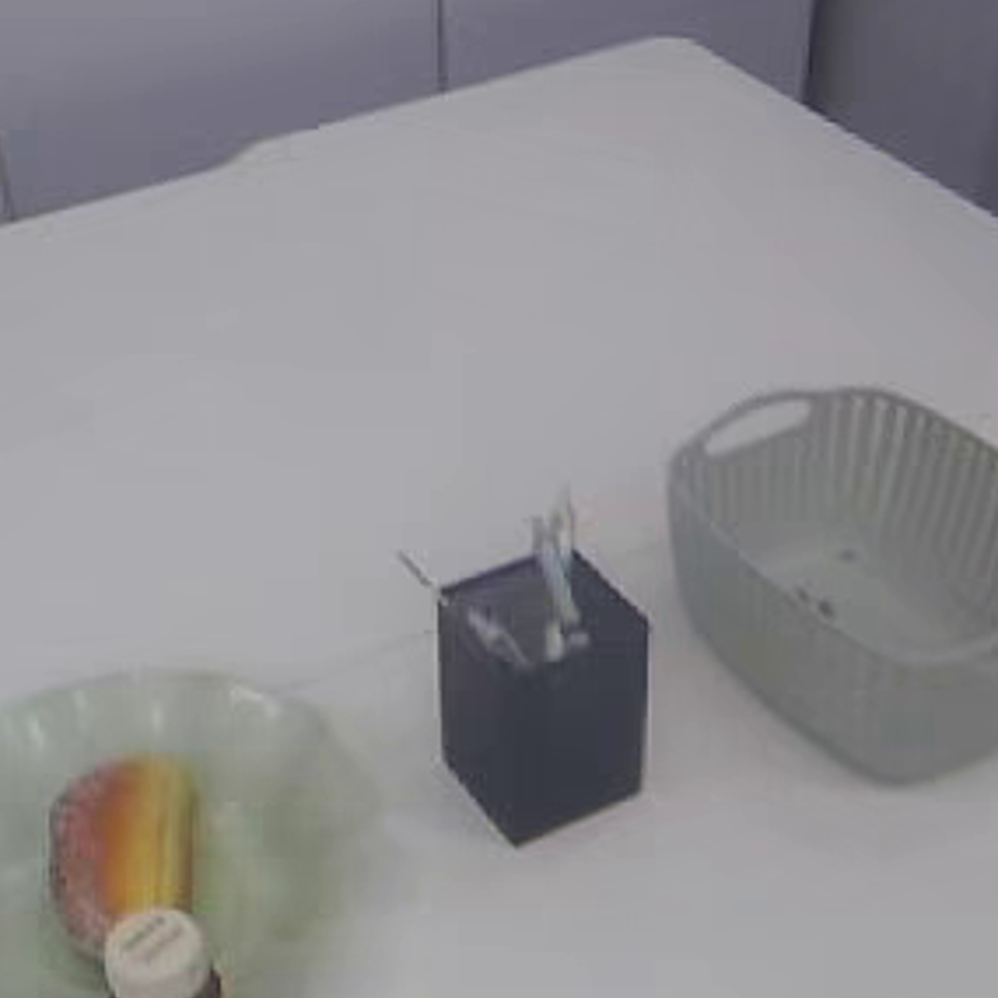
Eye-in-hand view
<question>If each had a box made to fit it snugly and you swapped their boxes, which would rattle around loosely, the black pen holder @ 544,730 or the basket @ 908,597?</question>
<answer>the black pen holder</answer>
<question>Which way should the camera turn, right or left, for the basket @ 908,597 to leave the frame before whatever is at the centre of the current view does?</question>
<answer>left</answer>
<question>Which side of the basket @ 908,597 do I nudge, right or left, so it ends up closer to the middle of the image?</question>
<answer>right</answer>
